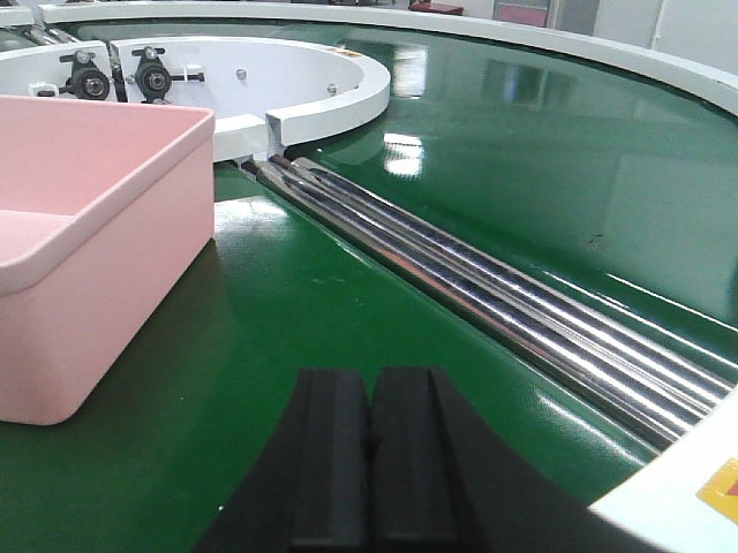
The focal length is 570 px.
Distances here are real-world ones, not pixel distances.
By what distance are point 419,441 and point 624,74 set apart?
113.2cm

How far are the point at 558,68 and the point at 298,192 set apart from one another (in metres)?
0.735

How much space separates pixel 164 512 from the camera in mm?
252

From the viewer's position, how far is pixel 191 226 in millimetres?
409

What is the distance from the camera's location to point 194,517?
0.250 metres

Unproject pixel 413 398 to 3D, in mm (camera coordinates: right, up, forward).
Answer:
(8, -25, 104)

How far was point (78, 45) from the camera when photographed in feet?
3.141

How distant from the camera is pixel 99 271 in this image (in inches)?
11.57

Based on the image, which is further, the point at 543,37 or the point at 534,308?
the point at 543,37

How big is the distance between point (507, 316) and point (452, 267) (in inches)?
2.74

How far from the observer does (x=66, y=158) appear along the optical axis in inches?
17.93

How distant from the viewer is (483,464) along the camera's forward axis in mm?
82

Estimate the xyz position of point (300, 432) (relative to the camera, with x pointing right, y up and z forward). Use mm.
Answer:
(-11, -28, 93)

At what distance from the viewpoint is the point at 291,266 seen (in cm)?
43.2

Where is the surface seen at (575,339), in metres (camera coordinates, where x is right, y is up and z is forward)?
(0.135, -0.052, 0.372)

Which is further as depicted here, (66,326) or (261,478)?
(66,326)

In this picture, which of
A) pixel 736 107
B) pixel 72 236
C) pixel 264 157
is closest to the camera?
pixel 72 236

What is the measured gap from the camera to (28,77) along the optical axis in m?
0.897

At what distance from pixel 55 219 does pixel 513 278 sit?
371 millimetres

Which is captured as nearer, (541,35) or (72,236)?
(72,236)

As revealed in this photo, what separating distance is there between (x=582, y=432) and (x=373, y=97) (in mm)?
533

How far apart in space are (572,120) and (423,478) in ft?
2.616

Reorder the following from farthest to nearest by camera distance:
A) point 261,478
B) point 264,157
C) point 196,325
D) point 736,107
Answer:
point 736,107 → point 264,157 → point 196,325 → point 261,478
